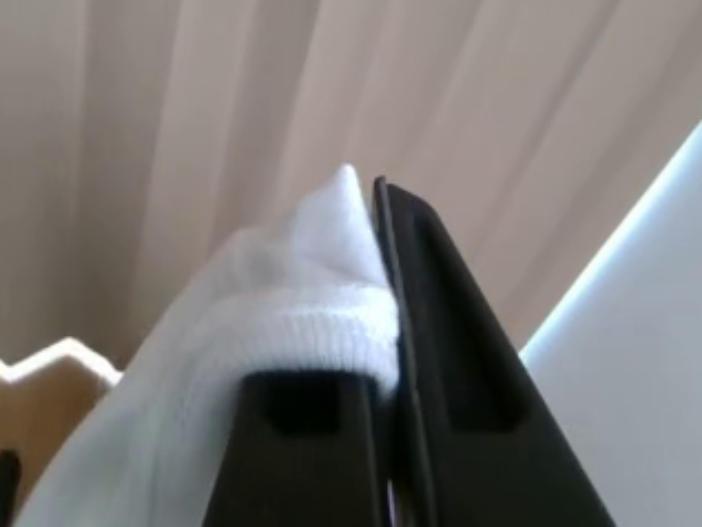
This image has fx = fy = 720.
point (83, 264) z-depth:
116.8 centimeters.
point (34, 98)-to-point (587, 342) depth gap:
43.4 centimeters.
depth at point (16, 359):
127.6 centimeters.
